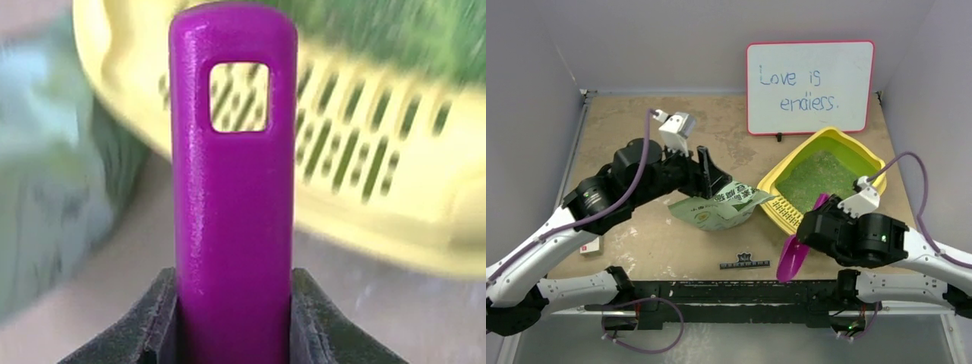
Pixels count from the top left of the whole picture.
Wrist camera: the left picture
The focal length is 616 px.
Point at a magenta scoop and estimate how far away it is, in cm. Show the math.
Pixel: (232, 195)
Endpoints: (177, 275), (289, 275)
Size in the image = 289 - 177 = 112 px
Real size ~ 2.1 cm
Distance from the camera = focal length * real size / size in the image = 616 * 2.1 / 112 = 11.6 cm
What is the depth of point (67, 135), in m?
0.286
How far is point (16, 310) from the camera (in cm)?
34.3
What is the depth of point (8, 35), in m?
0.456
